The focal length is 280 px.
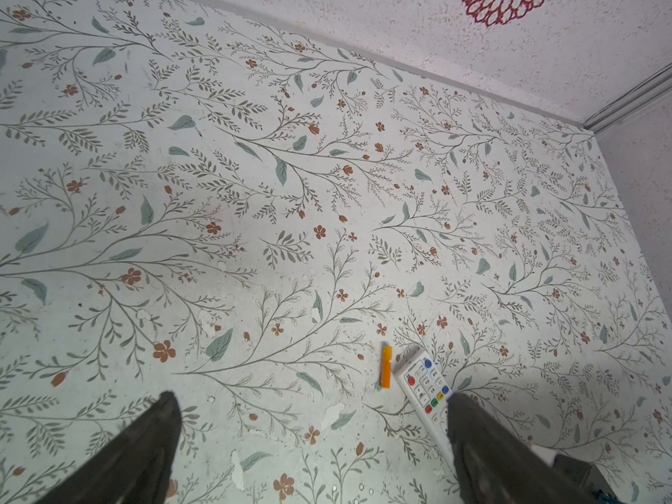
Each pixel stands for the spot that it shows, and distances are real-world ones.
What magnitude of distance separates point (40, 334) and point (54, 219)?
0.102 m

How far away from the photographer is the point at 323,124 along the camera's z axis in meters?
0.416

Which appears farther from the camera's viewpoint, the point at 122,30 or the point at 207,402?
the point at 122,30

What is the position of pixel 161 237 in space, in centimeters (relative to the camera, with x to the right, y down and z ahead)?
(-18.5, -1.4, 28.6)

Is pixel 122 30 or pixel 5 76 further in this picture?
pixel 122 30

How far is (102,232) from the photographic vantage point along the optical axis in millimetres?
267

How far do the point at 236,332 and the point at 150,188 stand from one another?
0.175 m

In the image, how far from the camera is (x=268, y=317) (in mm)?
303

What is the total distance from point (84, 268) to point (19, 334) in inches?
2.61

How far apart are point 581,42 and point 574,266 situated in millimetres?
410

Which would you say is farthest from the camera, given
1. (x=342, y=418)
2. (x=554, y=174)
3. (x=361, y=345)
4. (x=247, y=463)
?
(x=554, y=174)

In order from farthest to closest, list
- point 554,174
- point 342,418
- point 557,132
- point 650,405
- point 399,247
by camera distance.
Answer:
point 557,132, point 554,174, point 650,405, point 399,247, point 342,418

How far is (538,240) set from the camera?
0.518m

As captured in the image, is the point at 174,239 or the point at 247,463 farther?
the point at 174,239

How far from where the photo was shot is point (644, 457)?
0.450 metres

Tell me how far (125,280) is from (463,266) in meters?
0.428

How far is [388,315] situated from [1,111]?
1.531ft

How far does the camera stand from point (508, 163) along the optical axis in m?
0.559

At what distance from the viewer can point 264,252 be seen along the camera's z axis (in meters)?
0.323

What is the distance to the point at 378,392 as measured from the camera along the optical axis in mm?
325

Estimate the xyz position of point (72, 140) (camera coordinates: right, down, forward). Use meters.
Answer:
(-0.280, -0.111, 0.280)

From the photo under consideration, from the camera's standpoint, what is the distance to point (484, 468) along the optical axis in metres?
0.079

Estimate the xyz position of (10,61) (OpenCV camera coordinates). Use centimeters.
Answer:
(-35.3, -19.4, 27.9)
